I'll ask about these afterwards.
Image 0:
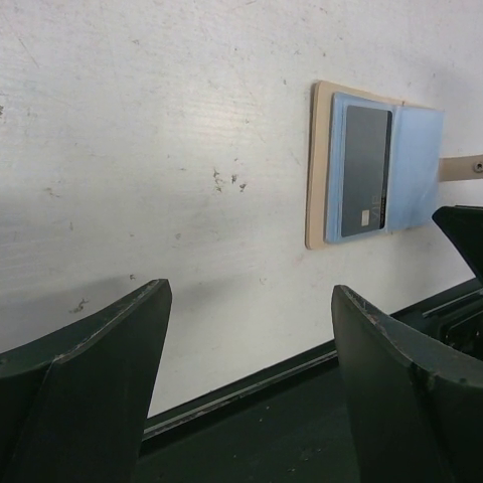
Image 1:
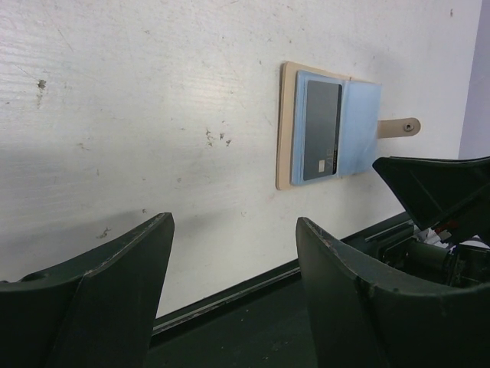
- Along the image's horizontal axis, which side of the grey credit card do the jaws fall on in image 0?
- Left.
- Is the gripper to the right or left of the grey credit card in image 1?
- Left.
